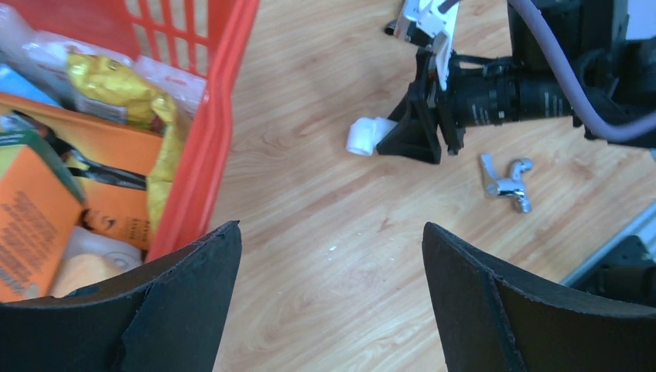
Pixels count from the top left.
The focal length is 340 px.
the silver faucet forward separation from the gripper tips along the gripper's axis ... 211mm.
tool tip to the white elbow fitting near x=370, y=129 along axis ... 228mm.
